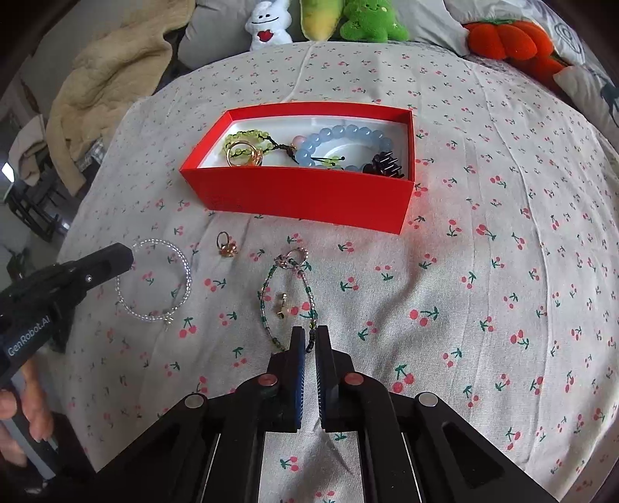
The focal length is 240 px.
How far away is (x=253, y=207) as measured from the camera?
0.190 m

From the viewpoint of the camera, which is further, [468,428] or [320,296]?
[320,296]

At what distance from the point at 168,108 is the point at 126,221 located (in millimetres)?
334

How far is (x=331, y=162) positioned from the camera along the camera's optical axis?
165 mm

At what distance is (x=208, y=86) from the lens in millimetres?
328

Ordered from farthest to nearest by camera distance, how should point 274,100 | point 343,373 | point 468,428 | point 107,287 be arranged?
point 274,100, point 107,287, point 343,373, point 468,428

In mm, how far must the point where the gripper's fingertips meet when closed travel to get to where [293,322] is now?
28

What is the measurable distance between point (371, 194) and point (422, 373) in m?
0.115

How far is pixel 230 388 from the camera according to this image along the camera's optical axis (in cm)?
13.8

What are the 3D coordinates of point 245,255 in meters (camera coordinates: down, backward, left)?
(-0.014, -0.184, 0.052)

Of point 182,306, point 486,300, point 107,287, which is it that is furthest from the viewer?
point 107,287

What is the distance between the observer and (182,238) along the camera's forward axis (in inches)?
7.76

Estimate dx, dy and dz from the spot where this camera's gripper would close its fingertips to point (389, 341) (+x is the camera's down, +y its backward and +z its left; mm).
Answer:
(6, -8, -47)

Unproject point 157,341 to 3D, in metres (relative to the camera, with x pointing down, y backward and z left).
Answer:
(0.056, -0.159, 0.124)

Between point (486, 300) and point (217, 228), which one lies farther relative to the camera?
point (217, 228)

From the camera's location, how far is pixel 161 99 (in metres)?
0.371

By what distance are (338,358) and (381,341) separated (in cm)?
5.7

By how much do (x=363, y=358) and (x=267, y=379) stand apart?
0.252 ft

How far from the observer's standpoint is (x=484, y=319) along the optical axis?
12.5cm

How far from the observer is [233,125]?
0.655ft

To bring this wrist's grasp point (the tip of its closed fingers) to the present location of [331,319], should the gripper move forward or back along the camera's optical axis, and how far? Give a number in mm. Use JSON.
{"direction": "forward", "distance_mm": 21}

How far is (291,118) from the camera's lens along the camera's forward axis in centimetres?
18.7

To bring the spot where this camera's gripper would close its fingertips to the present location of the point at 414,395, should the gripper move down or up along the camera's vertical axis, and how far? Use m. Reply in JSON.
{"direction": "down", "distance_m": 0.036}

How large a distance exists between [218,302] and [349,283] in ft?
0.318

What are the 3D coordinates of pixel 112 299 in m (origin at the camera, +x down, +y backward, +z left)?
(0.029, -0.188, 0.212)

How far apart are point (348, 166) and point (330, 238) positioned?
0.055 m

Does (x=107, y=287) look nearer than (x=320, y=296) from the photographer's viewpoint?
No
